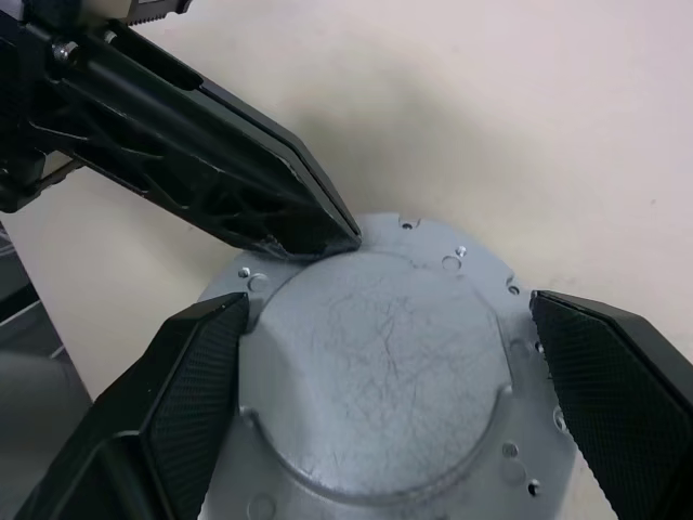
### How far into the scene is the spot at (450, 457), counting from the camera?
3.1 inches.

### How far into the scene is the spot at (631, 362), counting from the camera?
2.6 inches.

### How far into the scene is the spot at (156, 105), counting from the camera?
3.3 inches.

